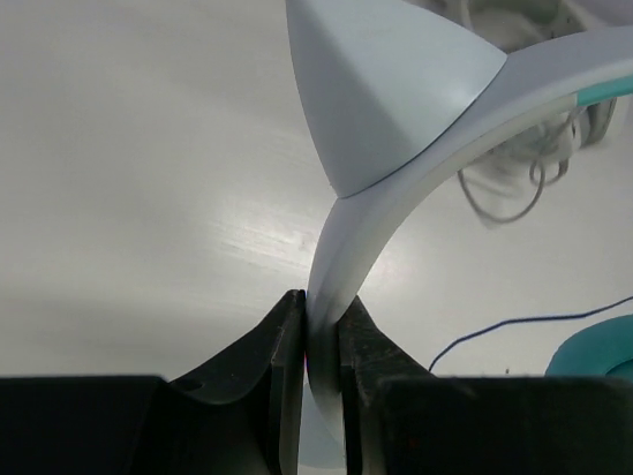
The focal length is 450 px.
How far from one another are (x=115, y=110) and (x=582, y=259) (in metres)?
0.474

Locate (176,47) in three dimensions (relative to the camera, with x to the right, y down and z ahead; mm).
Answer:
(-106, -144, 351)

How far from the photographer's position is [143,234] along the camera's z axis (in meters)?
0.319

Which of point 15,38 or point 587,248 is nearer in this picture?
point 15,38

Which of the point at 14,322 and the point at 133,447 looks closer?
the point at 133,447

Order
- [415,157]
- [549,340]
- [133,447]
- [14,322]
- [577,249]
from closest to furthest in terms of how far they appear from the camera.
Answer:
[133,447]
[415,157]
[14,322]
[549,340]
[577,249]

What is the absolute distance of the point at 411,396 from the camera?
0.032 m

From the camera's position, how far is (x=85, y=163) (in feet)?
1.029

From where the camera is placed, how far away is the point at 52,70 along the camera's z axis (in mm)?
316

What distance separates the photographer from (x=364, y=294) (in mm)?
373

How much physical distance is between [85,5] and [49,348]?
0.785ft

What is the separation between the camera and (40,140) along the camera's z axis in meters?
0.306

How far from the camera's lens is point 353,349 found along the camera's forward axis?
3.67 inches

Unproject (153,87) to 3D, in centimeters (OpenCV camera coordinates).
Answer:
(-11.9, -11.0, 33.9)

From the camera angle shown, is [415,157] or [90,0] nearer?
[415,157]

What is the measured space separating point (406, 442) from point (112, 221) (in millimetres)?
318

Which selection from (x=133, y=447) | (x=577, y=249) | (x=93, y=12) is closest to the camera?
(x=133, y=447)

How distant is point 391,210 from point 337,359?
44 mm

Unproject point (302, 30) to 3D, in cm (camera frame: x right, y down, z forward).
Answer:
(-0.3, -4.5, 9.8)

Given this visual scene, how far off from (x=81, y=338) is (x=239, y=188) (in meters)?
0.148

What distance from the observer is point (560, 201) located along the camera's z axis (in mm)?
480

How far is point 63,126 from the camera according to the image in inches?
12.31

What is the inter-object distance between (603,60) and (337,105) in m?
0.054
